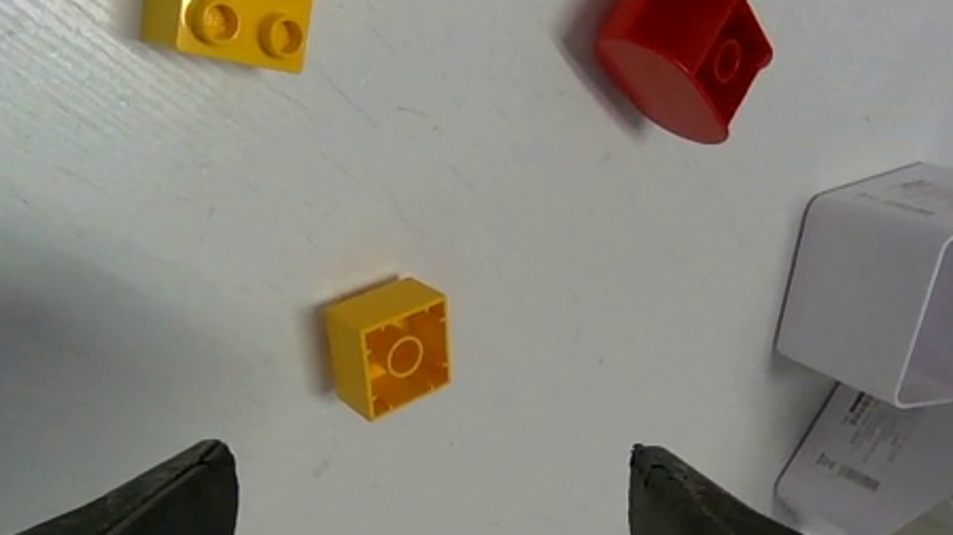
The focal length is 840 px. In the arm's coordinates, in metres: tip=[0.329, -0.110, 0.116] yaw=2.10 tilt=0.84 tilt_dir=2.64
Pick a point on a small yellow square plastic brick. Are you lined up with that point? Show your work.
Small yellow square plastic brick: pixel (387, 334)
Going straight down, the gripper lands at: (167, 297)
Offset right in the picture ≈ 0.055 m
Offset up in the picture ≈ -0.022 m
Picture right, in the arm's axes = (cos(yaw), sin(yaw)) = (cos(2.10), sin(2.10)) = (-0.505, 0.863)
Picture up, in the arm's axes = (-sin(yaw), cos(yaw)) = (-0.863, -0.505)
Move = offset right · picture right + offset up · picture up = 0.055 · (-0.505, 0.863) + (-0.022) · (-0.863, -0.505) = (-0.009, 0.059) m
New position = tip + move = (0.329, -0.110) + (-0.009, 0.059) = (0.320, -0.051) m
Distance to move = √((-0.009)² + 0.059²) = 0.060 m
Lined up (within 0.02 m)? 0.060 ≥ 0.02, so no
